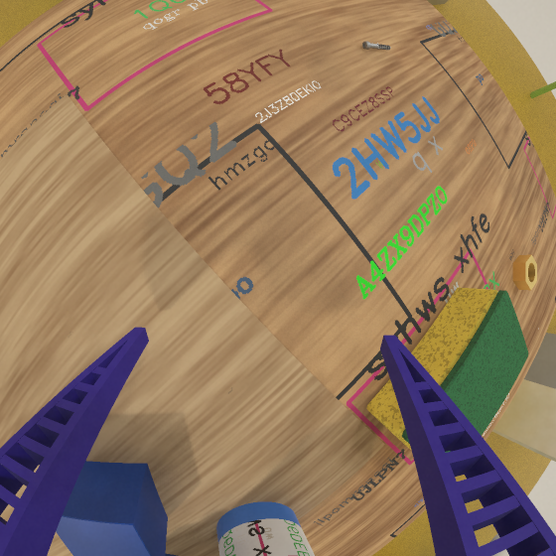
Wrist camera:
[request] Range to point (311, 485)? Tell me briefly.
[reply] I'd estimate 13.7 cm.
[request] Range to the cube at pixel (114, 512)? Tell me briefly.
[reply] I'd estimate 7.4 cm.
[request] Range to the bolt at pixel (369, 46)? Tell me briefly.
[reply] I'd estimate 13.7 cm.
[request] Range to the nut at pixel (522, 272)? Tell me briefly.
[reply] I'd estimate 16.8 cm.
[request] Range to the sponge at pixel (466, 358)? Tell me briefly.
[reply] I'd estimate 11.3 cm.
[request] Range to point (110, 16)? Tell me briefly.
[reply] I'd estimate 10.0 cm.
